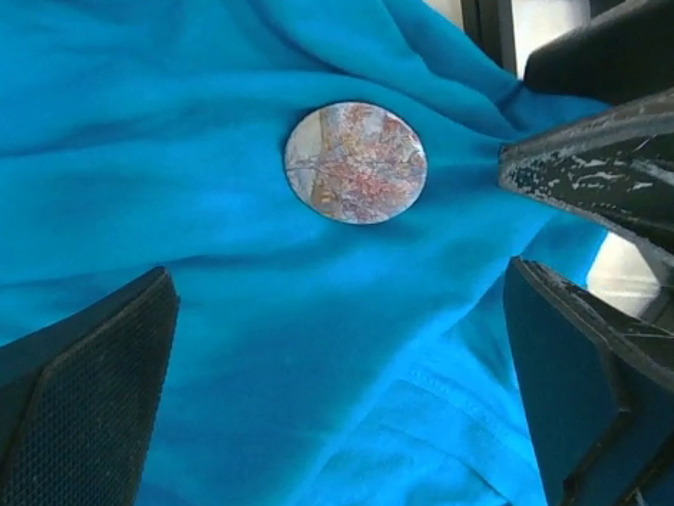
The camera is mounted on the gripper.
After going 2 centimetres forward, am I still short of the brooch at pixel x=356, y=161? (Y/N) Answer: Y
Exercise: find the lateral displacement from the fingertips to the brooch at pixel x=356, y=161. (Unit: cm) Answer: right: 0.3 centimetres
